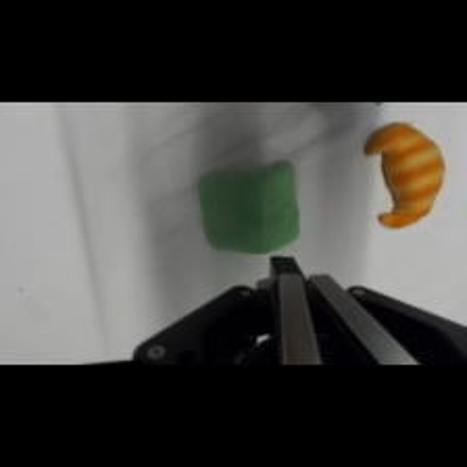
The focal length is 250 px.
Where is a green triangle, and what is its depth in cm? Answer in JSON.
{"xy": [251, 209], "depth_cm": 23.4}
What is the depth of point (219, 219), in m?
0.250
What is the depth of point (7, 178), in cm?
24.5
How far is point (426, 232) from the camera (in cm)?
29.7
